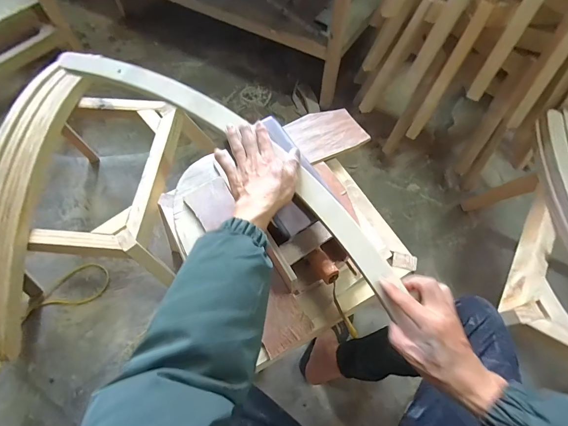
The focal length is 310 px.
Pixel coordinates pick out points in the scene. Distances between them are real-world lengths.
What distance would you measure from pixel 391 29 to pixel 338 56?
0.684 ft

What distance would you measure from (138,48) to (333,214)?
1671 millimetres

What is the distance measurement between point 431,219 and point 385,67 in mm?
567

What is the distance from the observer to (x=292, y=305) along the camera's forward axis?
0.624m

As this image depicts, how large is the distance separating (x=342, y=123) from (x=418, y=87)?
0.367 m

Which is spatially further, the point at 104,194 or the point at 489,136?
the point at 104,194

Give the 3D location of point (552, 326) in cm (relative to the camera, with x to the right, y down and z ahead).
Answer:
(54.0, 22.8, 63.5)

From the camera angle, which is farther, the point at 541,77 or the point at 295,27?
the point at 295,27

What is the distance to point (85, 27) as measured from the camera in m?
1.801

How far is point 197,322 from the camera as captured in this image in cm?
28.4

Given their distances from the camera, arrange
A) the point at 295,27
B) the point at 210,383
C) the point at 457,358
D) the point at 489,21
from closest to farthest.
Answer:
the point at 210,383 < the point at 457,358 < the point at 489,21 < the point at 295,27

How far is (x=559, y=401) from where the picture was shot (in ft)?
1.067

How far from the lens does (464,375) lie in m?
0.357

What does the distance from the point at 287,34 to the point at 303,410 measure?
4.223 feet

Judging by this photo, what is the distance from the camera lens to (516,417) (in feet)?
1.055

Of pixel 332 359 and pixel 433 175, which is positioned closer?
pixel 332 359

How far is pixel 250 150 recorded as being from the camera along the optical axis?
500 millimetres

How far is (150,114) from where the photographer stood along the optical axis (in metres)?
0.889

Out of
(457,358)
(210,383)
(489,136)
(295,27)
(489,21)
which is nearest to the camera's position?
(210,383)

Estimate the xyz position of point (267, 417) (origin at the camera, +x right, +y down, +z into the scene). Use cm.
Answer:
(-2.5, 30.5, 46.9)

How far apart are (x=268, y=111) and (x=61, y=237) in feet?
3.174

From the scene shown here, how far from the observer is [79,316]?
1033 millimetres

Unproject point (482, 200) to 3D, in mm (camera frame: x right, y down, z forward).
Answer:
(730, -45, 1155)
